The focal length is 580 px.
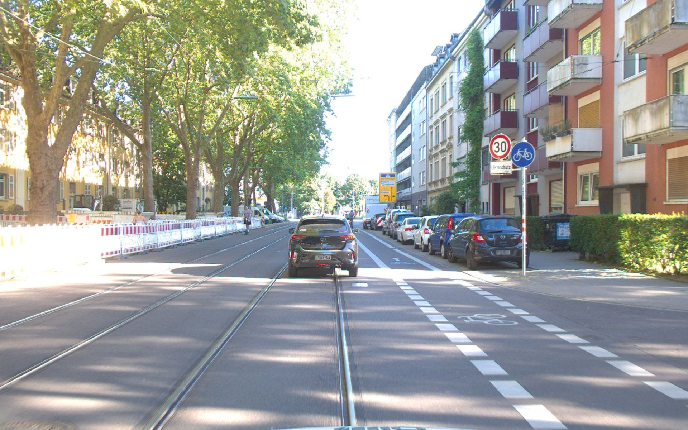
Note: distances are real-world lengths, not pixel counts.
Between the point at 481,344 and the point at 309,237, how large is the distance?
7020 mm

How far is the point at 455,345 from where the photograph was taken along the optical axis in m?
6.67

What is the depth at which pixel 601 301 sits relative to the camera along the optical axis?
10075mm

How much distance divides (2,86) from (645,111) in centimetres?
3934

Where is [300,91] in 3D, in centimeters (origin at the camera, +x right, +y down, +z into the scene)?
(-470, -1093, 5510)

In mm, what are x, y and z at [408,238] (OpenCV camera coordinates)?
(3043, 1337, 29919)

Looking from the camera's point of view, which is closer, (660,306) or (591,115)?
(660,306)

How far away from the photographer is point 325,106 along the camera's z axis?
187 feet

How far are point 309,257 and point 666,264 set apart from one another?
334 inches

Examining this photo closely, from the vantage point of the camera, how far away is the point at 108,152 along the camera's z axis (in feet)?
187

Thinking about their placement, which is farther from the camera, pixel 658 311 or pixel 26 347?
pixel 658 311

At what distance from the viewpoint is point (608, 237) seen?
1619 centimetres

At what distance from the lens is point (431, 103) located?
204 feet

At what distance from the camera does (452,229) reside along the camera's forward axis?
18.3m

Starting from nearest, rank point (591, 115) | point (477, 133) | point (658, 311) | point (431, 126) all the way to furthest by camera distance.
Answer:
point (658, 311), point (591, 115), point (477, 133), point (431, 126)

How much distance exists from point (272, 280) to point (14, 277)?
586 centimetres

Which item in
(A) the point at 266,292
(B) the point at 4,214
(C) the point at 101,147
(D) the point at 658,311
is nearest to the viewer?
(D) the point at 658,311

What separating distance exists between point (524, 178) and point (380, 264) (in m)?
18.6

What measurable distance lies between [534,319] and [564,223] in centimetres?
1449

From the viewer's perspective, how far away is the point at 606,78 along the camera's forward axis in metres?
22.4

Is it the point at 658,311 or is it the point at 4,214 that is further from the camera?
the point at 4,214

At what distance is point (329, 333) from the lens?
7.38 meters

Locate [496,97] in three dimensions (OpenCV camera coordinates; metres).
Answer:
(9.62, -7.12, 37.93)
